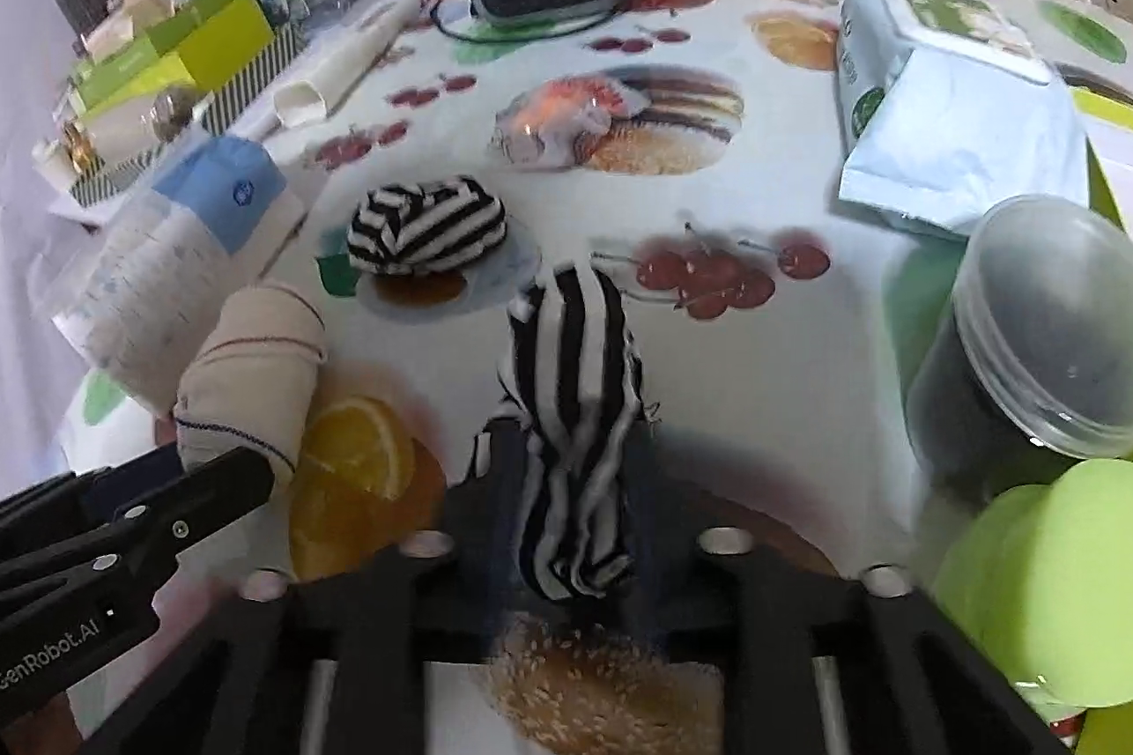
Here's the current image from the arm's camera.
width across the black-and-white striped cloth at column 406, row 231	36 millimeters.
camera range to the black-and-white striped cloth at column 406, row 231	202 millimeters.
